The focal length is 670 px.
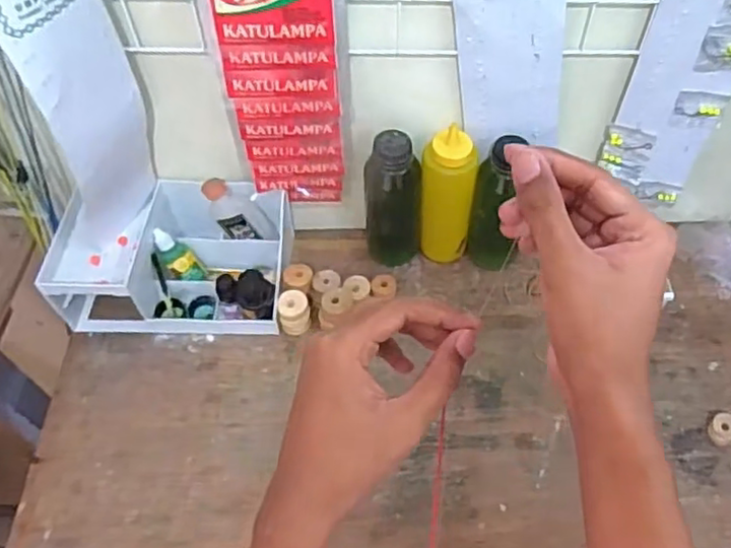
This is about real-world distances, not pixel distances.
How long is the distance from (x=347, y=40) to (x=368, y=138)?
0.420 feet

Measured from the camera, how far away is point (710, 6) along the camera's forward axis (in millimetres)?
527

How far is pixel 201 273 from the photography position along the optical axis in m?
0.786

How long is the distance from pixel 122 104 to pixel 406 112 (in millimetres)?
267

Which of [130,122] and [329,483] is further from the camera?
[130,122]

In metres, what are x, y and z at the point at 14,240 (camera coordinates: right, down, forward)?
(-0.368, -0.040, 0.761)

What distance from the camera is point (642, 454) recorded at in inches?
11.73

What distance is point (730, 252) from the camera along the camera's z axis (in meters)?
0.780

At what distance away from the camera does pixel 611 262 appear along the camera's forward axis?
0.298 meters

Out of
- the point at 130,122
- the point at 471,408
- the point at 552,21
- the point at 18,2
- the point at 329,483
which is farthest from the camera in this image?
the point at 471,408

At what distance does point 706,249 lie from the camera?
2.587ft

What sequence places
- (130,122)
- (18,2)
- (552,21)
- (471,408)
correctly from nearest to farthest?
(18,2), (552,21), (130,122), (471,408)

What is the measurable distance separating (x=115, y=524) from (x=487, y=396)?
1.239 ft

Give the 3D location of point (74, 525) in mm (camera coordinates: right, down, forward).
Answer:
(-265, 230, 682)

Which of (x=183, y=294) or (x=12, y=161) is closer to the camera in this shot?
(x=12, y=161)

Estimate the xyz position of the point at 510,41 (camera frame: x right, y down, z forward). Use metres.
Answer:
(0.132, -0.213, 0.579)

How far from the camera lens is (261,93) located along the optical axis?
62.5 centimetres

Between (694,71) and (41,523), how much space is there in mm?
745

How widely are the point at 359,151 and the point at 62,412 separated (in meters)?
0.405

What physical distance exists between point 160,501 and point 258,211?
0.307m

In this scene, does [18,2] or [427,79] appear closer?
[18,2]

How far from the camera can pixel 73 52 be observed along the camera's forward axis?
54.5cm

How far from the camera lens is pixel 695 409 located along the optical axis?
70.2 cm
